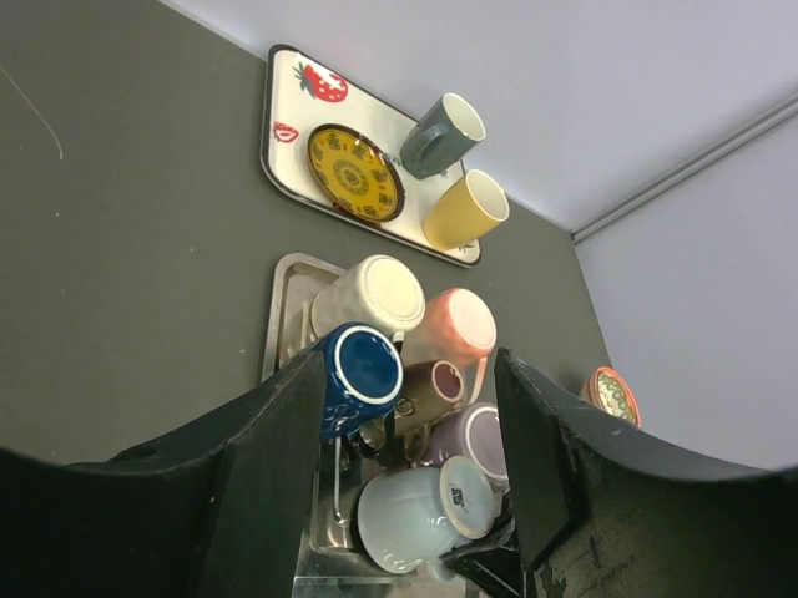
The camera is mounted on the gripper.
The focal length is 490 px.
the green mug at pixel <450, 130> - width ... 77 mm.
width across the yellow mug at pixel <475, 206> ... 74 mm.
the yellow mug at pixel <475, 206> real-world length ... 122 mm.
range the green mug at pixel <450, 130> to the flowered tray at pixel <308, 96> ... 198 mm.
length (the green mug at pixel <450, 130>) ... 129 mm.
